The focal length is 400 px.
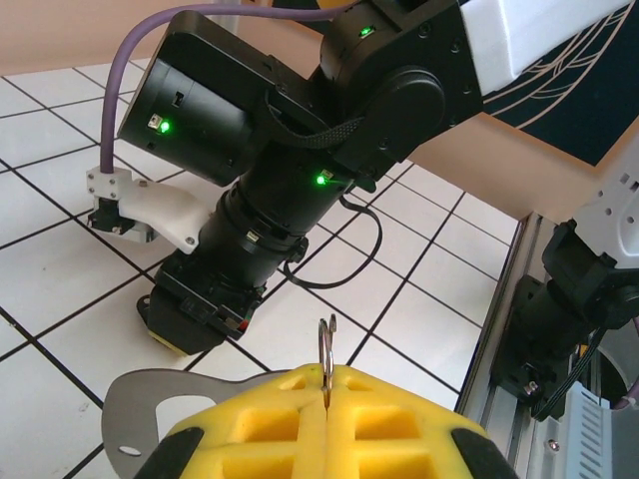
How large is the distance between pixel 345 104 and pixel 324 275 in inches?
10.39

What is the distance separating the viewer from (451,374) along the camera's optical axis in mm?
378

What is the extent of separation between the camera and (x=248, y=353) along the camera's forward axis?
33.5cm

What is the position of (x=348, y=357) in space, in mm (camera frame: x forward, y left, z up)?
(360, -29, -106)

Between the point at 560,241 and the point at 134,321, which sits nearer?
the point at 134,321

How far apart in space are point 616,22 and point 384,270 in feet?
1.556

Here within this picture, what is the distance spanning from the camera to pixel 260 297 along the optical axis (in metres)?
0.279

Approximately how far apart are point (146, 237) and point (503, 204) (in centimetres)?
64.0

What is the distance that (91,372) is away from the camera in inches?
11.31

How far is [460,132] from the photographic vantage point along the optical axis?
0.703 metres

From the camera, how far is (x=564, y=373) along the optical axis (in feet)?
1.325

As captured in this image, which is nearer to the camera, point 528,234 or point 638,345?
point 638,345

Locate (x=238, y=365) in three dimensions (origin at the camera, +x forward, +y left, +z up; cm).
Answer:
(32.4, 6.5, -10.2)

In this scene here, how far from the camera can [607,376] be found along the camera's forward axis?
436mm

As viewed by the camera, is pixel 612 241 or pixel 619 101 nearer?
pixel 612 241

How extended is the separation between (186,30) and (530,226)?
63.4 centimetres

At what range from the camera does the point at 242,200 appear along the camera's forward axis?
0.777 feet
